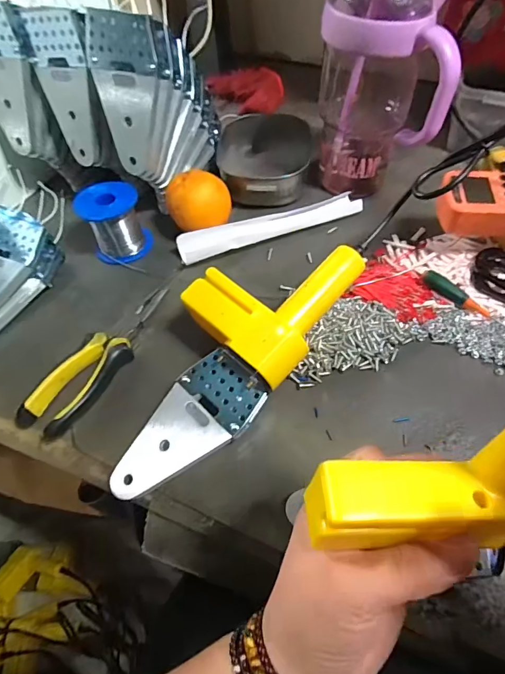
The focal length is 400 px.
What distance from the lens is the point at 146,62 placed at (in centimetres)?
39.2

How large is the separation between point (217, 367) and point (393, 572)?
214 millimetres

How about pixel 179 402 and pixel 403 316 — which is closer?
pixel 179 402

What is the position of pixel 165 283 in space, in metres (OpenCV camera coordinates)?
(-0.092, -0.056, 0.439)

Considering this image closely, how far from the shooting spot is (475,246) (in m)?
0.44

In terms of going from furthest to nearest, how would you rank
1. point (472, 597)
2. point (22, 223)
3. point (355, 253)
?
point (22, 223)
point (355, 253)
point (472, 597)

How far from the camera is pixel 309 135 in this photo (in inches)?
21.73

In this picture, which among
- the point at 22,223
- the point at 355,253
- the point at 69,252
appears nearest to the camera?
the point at 355,253

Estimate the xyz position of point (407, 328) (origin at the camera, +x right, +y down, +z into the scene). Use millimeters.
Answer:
(152, -8, 383)

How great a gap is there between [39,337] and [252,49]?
0.73 meters

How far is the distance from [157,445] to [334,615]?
195mm

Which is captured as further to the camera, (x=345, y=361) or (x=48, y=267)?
(x=48, y=267)

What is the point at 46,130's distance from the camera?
497 mm

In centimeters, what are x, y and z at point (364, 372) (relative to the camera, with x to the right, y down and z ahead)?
(10.4, 3.3, 36.4)

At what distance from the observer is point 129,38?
1.274 ft

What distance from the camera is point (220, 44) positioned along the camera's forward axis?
27.52 inches

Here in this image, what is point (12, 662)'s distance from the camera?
800 mm

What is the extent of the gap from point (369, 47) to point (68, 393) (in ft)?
1.43

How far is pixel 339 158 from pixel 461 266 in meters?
0.20

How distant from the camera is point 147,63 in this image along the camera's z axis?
1.283 feet

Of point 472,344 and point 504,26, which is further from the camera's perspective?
point 504,26

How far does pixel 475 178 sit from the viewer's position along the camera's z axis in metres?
0.41

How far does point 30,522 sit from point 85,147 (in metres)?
0.90
